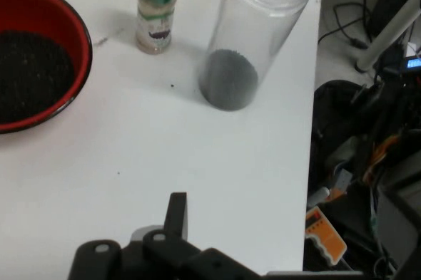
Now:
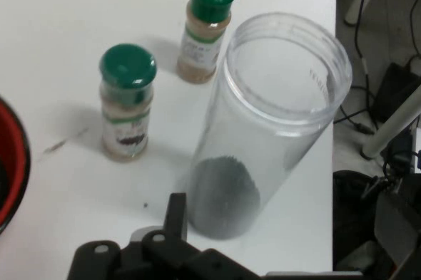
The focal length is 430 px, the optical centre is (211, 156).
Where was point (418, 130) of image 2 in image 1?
[409, 44]
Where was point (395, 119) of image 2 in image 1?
[387, 32]
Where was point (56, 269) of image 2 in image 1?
[111, 129]
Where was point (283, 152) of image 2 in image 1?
[272, 29]
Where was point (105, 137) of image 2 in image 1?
[139, 33]
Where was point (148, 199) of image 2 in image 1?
[173, 81]
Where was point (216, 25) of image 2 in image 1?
out of view
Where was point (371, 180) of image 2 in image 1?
[360, 87]
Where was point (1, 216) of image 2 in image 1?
[77, 83]
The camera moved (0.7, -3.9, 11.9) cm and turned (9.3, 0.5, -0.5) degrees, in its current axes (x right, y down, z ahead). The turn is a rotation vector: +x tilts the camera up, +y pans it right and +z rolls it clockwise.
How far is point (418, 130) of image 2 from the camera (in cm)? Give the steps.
Match in image 1: (409, 44)
Lens distortion: small
With the camera's turn undone = (409, 44) rotated by (-9.3, -0.5, 0.5) degrees = (400, 118)
Shift in x = 400 − 418 = -18 px
Pixels from centre = 400 − 211 = 189 px
Depth = (focal length × move right − pixels from centre × move ahead) / shift = (430 × 0.7 − 189 × 11.9) / (-18) = (301 − 2249.1) / (-18) = -1948.1 / (-18) = 108.2 cm
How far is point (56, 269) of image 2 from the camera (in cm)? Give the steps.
Match in image 1: (111, 129)
Lens distortion: small
With the camera's turn undone = (111, 129) rotated by (-9.3, -0.5, 0.5) degrees = (107, 198)
Shift in y = 198 − 269 = -71 px
Pixels from centre = 198 − 156 = 42 px
Depth = (focal length × move down − pixels from centre × move ahead) / shift = (430 × (-3.9) − 42 × 11.9) / (-71) = (-1677 − 499.8) / (-71) = -2176.8 / (-71) = 30.7 cm
